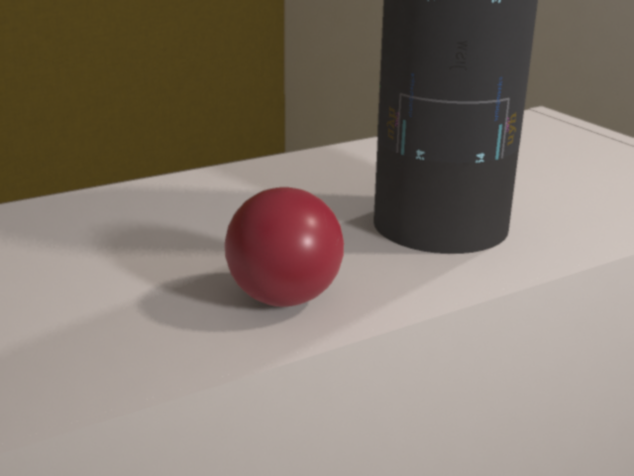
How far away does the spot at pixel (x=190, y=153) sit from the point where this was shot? 3.57 m
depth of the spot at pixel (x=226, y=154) 3.77 m
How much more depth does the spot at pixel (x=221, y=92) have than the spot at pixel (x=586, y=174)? 3.21 m
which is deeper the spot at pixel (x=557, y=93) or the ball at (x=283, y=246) the spot at pixel (x=557, y=93)
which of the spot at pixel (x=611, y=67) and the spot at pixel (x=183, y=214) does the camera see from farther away the spot at pixel (x=611, y=67)
